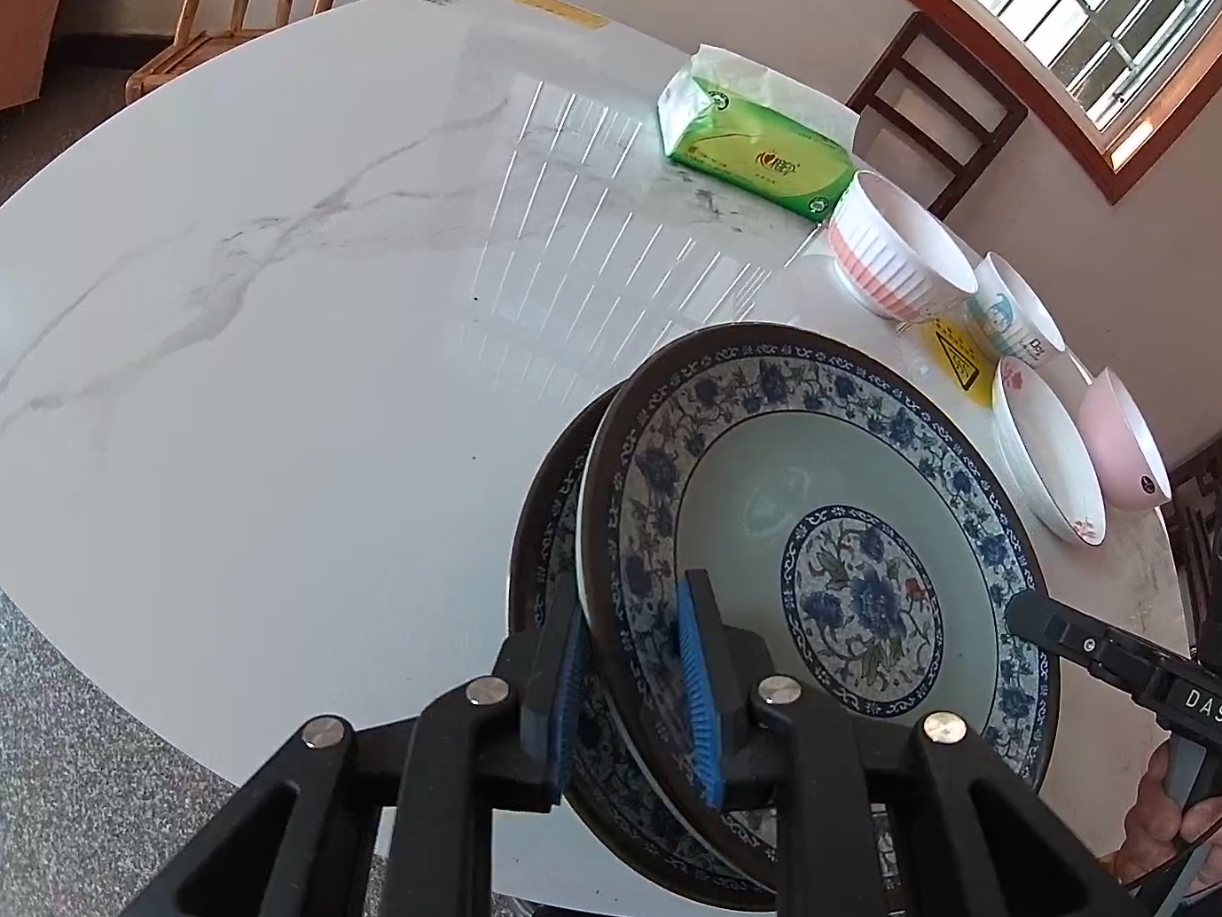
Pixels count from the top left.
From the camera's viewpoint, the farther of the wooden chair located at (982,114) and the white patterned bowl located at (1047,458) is the wooden chair.
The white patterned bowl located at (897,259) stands 2.5 inches high.
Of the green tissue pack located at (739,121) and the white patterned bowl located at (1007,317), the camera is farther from the white patterned bowl.
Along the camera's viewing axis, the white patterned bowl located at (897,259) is 11.1 inches out.
